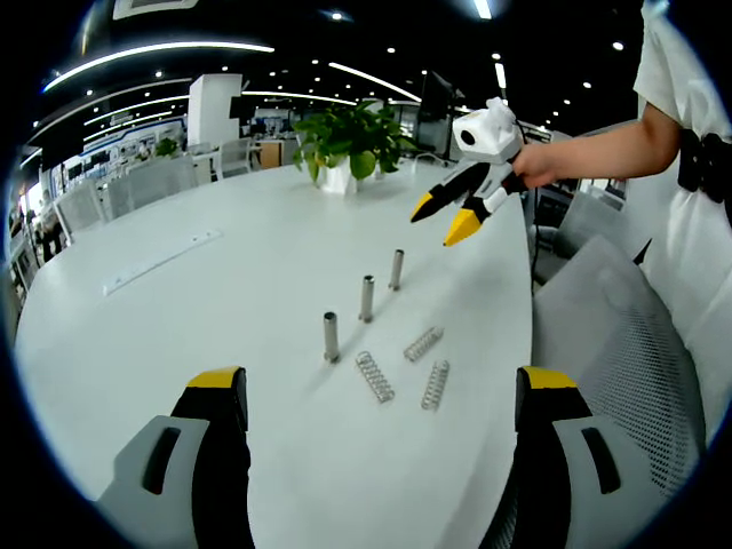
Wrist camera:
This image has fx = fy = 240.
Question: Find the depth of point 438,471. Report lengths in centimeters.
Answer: Around 13.3 cm.

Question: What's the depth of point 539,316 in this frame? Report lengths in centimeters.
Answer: Looks like 30.9 cm.

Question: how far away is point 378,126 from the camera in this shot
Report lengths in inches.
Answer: 23.1 in from the camera.

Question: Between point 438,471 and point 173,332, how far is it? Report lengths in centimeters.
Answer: Estimated: 31.1 cm.

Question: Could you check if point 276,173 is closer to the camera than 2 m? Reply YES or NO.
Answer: YES

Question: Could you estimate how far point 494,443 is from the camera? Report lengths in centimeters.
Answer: Around 15.1 cm.

